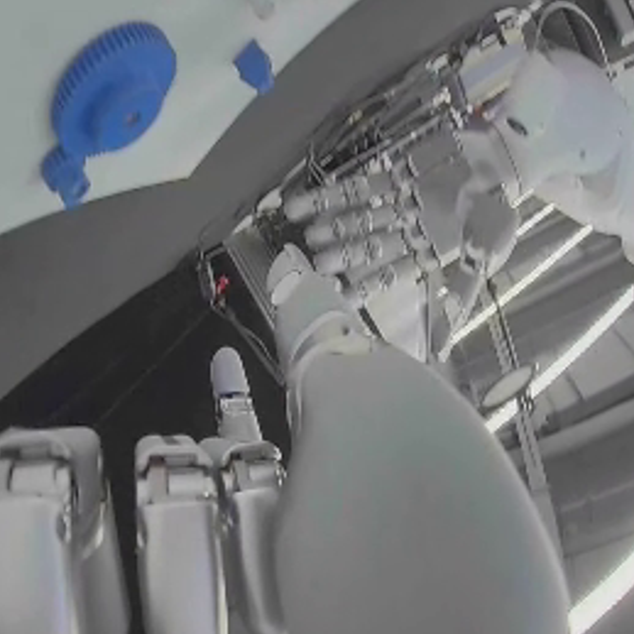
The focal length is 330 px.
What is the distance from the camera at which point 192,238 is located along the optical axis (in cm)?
53.3

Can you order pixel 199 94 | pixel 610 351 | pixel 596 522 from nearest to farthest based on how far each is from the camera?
pixel 199 94, pixel 596 522, pixel 610 351

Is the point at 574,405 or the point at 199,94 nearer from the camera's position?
the point at 199,94

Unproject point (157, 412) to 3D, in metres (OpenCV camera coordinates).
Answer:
(-0.391, 0.175, 0.736)

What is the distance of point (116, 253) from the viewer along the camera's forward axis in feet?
1.03

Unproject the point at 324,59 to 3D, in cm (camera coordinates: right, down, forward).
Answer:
(0.7, -20.0, 29.2)

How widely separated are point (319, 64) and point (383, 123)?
0.35 meters

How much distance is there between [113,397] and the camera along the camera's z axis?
2.168 feet

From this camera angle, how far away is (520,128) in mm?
225

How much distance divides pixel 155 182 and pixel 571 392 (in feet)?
14.54

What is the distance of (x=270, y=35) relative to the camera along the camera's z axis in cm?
19.5

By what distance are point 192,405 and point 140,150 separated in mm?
703

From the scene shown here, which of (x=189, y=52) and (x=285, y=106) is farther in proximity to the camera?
(x=285, y=106)

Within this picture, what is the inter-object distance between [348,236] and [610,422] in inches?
142.00

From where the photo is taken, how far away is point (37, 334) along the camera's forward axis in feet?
0.90

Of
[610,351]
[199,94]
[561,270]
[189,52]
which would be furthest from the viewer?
[561,270]

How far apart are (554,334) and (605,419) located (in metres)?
1.72

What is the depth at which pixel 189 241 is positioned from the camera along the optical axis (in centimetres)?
52.9

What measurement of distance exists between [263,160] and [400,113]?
0.30 m

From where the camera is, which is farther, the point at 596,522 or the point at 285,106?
the point at 596,522

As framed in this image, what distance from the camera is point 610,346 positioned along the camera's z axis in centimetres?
296.8

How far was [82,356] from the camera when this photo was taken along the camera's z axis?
0.62 meters

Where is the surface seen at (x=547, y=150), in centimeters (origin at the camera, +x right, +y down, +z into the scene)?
(18.1, -11.5, 22.2)
